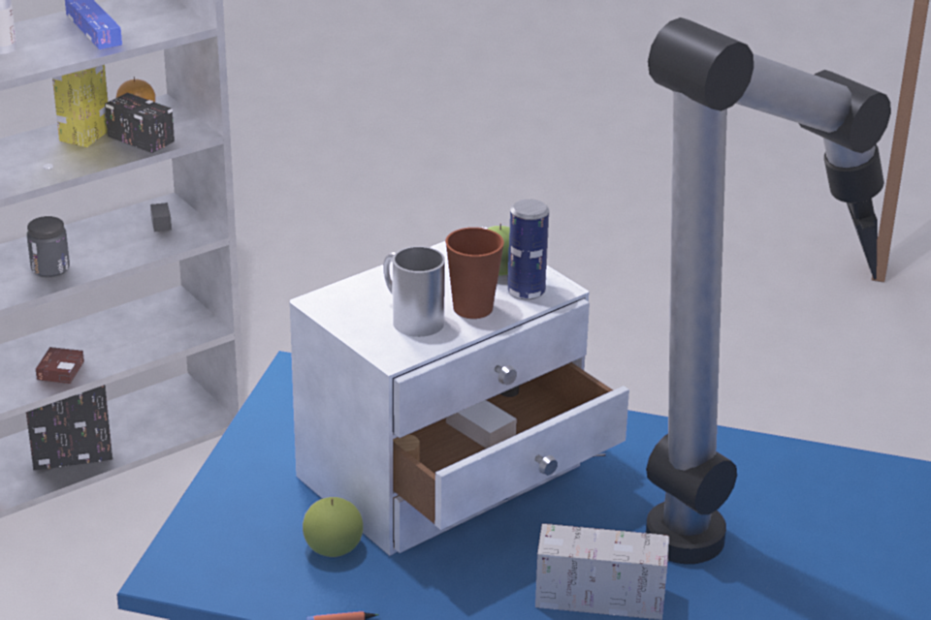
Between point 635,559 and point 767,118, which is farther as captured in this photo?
point 767,118

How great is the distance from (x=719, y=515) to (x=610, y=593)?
0.773 feet

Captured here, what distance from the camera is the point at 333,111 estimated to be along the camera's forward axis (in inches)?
218.07

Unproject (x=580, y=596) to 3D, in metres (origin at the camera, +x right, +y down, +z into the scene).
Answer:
(0.152, 0.378, 2.479)

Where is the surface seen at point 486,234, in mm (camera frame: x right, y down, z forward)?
(28, -102, 2547)

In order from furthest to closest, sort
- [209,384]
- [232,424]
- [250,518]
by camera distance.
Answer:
[209,384]
[232,424]
[250,518]

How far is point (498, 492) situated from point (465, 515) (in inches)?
2.27

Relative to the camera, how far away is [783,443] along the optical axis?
9.270ft

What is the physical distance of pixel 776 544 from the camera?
262.0 centimetres

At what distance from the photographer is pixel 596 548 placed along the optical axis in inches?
96.88

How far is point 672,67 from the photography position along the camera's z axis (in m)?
2.177

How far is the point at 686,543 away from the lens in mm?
2563

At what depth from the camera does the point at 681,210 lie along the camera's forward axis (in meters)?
2.289

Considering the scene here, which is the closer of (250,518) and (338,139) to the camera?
(250,518)

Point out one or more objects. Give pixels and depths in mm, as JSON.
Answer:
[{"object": "block", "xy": [484, 423], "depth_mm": 2620}, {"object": "mug", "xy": [417, 290], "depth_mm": 2470}]

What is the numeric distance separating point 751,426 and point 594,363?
417mm

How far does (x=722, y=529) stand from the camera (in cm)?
259.1

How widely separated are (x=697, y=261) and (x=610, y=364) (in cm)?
210.5
